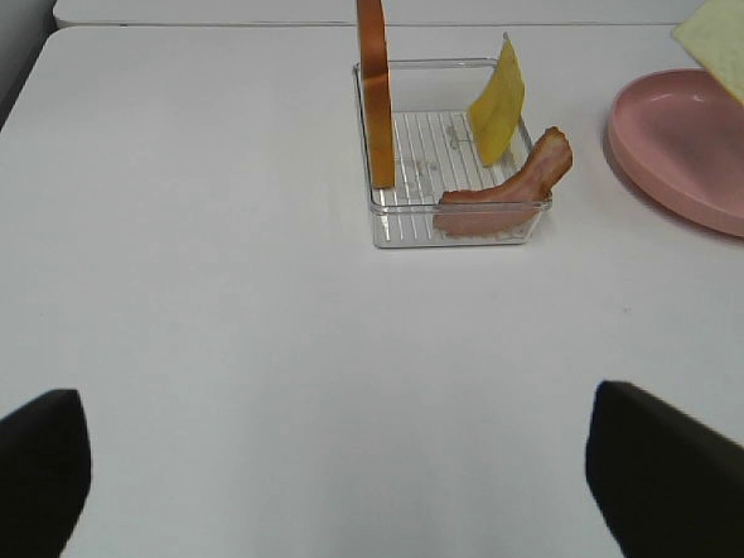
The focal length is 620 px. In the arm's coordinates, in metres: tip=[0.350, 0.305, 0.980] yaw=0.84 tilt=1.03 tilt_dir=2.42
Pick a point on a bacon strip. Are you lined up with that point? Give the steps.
Bacon strip: at (549, 160)
Where the gripper would land if lowered straight down: below the image
Offset right in the image ≈ 0.154 m
Offset up in the image ≈ 0.288 m
Image right, in the arm's axes = (cos(yaw), sin(yaw)) = (cos(0.84), sin(0.84)) = (0.667, 0.745)
Image up, in the arm's axes = (-sin(yaw), cos(yaw)) = (-0.745, 0.667)
Move = offset right · image right + offset up · image up = 0.154 · (0.667, 0.745) + 0.288 · (-0.745, 0.667) = (-0.112, 0.307) m
New position = tip + move = (0.350, 0.305) + (-0.112, 0.307) = (0.238, 0.612) m
Length of the move = √((-0.112)² + 0.307²) = 0.327 m
Lined up (within 0.02 m)? 0.327 ≥ 0.02, so no
